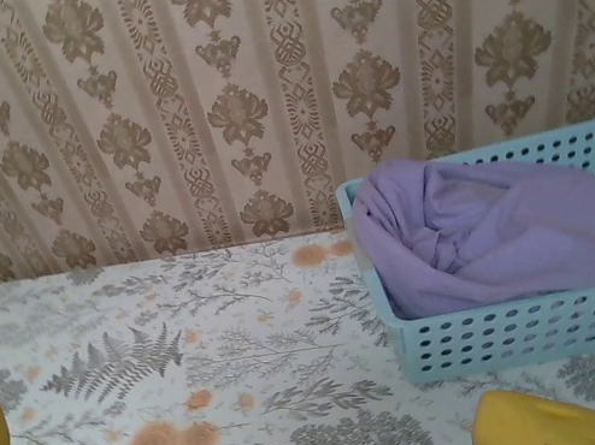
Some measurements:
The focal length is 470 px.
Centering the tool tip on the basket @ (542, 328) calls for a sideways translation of 8.7 inches right.
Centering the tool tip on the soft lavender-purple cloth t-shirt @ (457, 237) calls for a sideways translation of 7.4 inches right.
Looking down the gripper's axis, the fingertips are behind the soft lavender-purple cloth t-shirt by 11.3 inches.
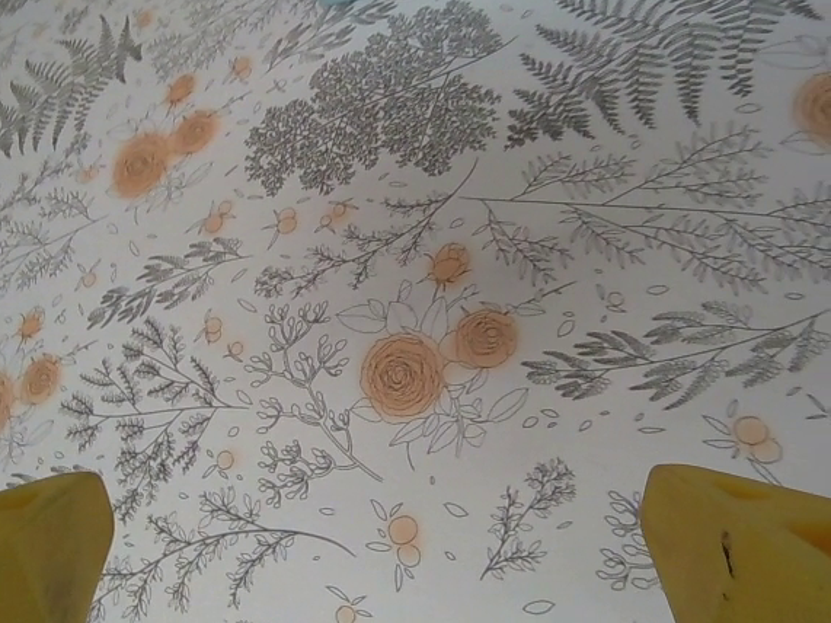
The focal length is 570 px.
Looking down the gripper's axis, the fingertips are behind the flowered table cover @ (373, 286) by 7.1 inches.
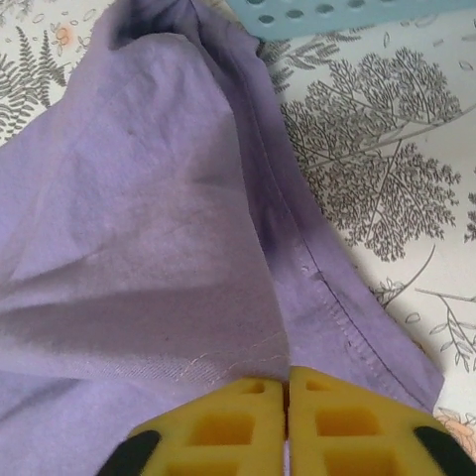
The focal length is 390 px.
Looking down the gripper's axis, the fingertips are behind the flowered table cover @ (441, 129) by 4.7 inches.
